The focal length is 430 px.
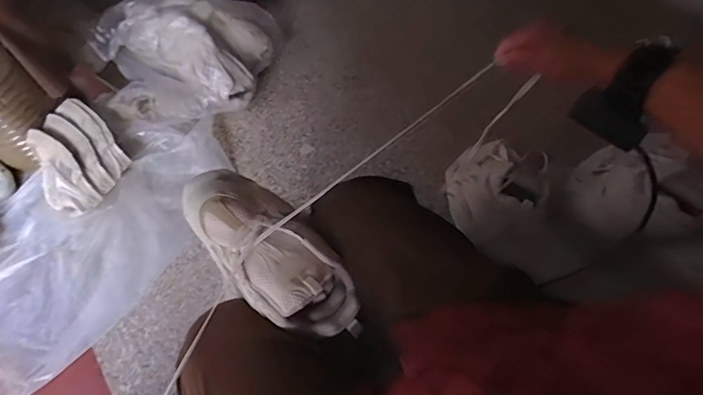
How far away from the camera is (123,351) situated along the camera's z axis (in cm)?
87.8

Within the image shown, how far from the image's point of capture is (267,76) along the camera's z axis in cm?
122.9

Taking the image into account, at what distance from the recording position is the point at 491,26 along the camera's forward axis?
50.45 inches

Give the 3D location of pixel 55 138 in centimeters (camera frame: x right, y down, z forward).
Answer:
(-67.4, -13.4, 97.9)

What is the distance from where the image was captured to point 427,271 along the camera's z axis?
0.486 meters

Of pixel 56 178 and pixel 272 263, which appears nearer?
pixel 272 263

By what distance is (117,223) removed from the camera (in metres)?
1.013

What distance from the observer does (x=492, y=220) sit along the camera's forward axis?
769 millimetres

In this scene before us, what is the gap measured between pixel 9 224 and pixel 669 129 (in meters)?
1.279

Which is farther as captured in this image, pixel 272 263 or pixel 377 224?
pixel 377 224

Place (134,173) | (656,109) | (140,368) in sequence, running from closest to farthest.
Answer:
1. (656,109)
2. (140,368)
3. (134,173)

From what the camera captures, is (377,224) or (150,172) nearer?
(377,224)

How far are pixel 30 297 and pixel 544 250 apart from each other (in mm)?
1056

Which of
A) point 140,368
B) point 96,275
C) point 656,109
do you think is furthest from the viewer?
point 96,275

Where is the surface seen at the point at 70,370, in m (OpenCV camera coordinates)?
(-0.568, 0.350, 0.871)

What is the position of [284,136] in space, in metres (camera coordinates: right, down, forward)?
(-0.175, -0.158, 1.122)

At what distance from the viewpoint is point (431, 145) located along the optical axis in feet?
3.449

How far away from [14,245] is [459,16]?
4.347 ft

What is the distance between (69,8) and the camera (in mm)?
1454

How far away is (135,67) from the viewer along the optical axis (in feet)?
3.861

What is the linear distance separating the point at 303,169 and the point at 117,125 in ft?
1.606

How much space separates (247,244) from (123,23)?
3.000 feet

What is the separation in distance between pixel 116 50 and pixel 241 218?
2.996 feet
